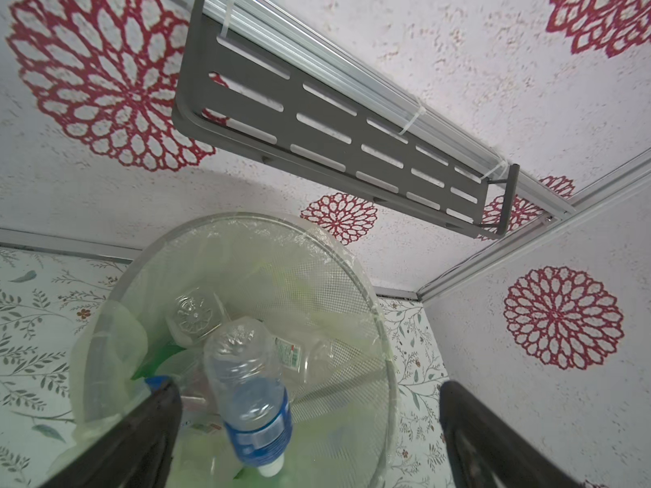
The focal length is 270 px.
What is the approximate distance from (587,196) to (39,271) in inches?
38.88

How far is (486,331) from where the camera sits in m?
0.732

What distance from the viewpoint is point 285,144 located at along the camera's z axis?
27.7cm

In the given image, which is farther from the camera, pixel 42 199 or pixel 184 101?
pixel 42 199

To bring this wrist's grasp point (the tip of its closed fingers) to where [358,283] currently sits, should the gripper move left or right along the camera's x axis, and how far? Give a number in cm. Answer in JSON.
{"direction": "right", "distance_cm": 4.0}

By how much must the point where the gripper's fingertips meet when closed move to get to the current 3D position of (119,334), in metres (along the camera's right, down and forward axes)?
(-0.142, 0.010, 0.092)

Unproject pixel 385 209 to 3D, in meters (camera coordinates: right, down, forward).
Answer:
(0.112, -0.063, 0.526)

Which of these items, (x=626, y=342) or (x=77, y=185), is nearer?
(x=77, y=185)

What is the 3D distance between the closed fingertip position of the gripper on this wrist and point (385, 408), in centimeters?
20.4

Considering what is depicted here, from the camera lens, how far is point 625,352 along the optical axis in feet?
1.727

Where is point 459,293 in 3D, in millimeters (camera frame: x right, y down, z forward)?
(388, 136, 810)

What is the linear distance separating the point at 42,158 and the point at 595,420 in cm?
99.6

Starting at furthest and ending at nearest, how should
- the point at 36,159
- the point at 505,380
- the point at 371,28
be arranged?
the point at 505,380 → the point at 36,159 → the point at 371,28

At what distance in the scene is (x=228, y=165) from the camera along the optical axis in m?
0.391

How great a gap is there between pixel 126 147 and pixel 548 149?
0.638m

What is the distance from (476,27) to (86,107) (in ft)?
1.431

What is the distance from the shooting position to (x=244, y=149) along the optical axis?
25.5 cm

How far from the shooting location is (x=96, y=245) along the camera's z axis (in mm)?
457

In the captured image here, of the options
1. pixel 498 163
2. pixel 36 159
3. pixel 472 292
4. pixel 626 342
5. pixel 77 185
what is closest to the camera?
pixel 36 159

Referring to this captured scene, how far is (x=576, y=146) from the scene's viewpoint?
469 mm

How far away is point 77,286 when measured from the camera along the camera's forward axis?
40.6cm

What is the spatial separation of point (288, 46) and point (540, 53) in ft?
1.006

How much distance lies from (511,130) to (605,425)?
21.75 inches

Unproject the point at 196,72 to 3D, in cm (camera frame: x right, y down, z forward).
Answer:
(-11.0, -13.7, 22.9)

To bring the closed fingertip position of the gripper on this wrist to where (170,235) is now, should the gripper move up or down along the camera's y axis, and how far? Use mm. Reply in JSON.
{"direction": "up", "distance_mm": 56}

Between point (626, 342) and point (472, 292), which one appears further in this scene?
point (472, 292)

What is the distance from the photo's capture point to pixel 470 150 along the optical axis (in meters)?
0.411
